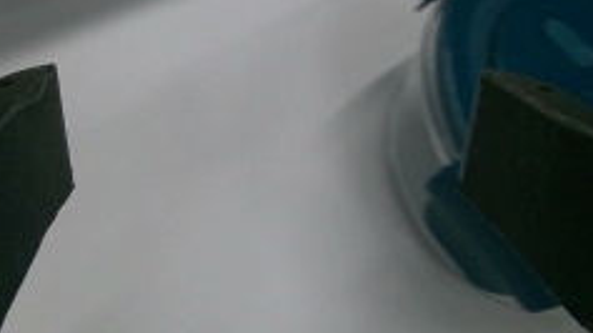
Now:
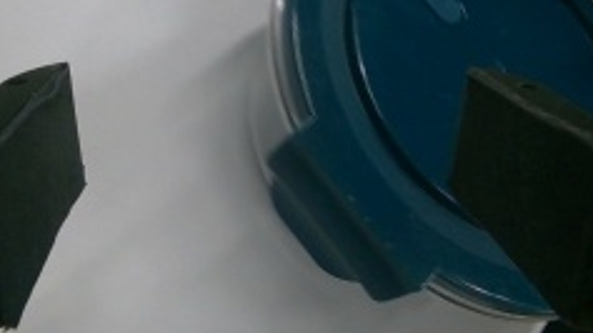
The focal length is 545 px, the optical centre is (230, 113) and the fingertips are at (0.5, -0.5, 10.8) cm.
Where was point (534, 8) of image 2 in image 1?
out of view
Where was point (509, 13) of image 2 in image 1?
out of view
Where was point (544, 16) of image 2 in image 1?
out of view
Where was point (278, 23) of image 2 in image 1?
[431, 68]
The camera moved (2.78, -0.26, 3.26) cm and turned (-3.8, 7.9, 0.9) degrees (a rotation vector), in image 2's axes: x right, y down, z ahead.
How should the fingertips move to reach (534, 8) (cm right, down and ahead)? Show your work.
In image 1: out of view, so can't triangulate
Depth by eye: about 19.5 cm
Right of the camera = (x - centre x) * depth / focal length = (534 - 230) * 19.5 / 545 = 10.9 cm
Down from the camera = (y - centre y) * depth / focal length = (8 - 113) * 19.5 / 545 = -3.8 cm
Offset = (right, down, depth) - fingertips = (10.9, -3.8, 19.5) - (0.5, -0.5, 10.8) = (10.4, -3.3, 8.7) cm
Between the fingers? no
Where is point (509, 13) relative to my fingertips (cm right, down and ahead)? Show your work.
In image 1: out of view, so can't triangulate
Depth by eye: about 18.8 cm
Right of the camera = (x - centre x) * depth / focal length = (509 - 230) * 18.8 / 545 = 9.6 cm
Down from the camera = (y - centre y) * depth / focal length = (13 - 113) * 18.8 / 545 = -3.4 cm
Offset = (right, down, depth) - fingertips = (9.6, -3.4, 18.8) - (0.5, -0.5, 10.8) = (9.1, -2.9, 8.0) cm
Between the fingers? no
